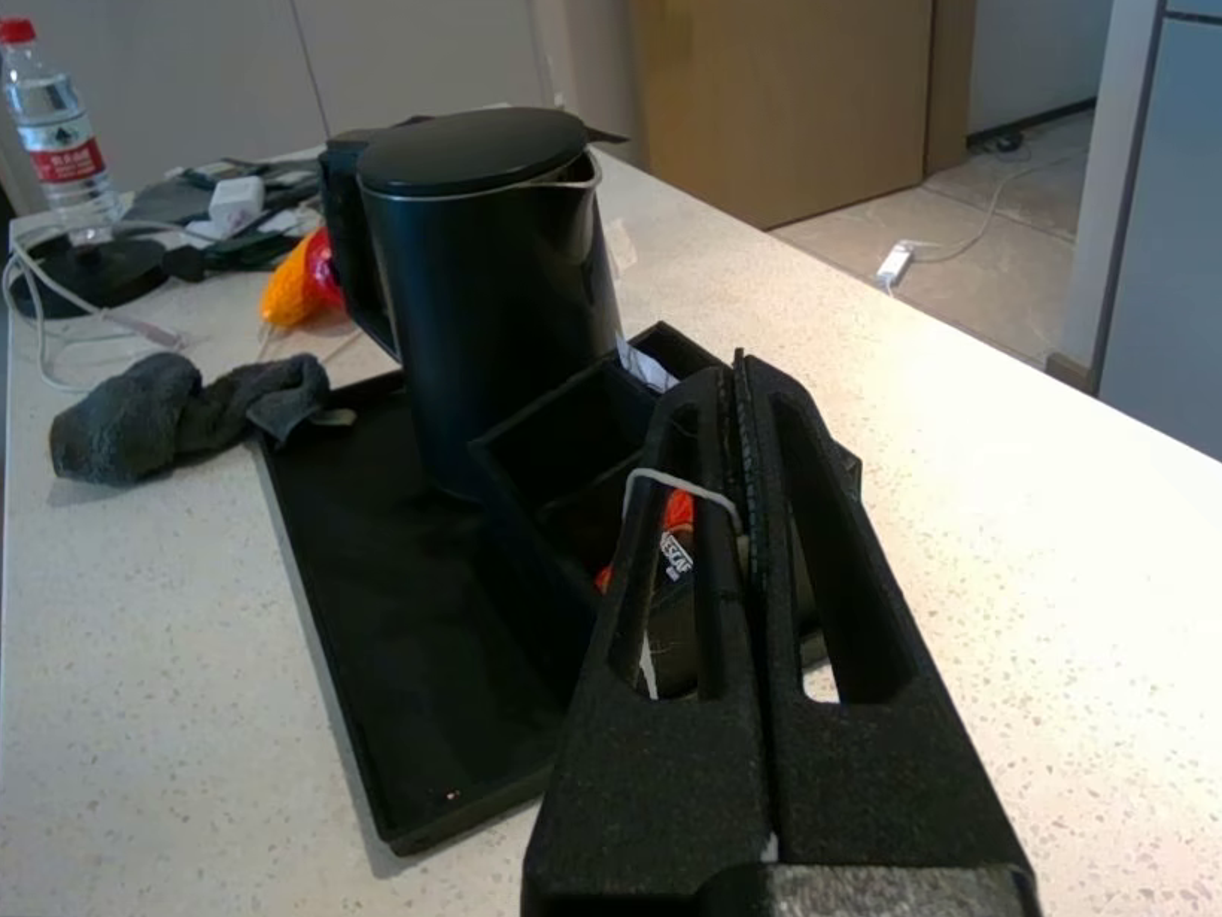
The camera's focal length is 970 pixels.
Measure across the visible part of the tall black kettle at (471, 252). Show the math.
Physical size ≈ 16.5 cm
Endpoints: (451, 115), (497, 422)
Size in the image = √((497 − 451)² + (422 − 115)²) = 310 px
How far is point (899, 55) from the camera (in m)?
2.60
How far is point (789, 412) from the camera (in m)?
0.11
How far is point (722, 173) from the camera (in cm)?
258.7
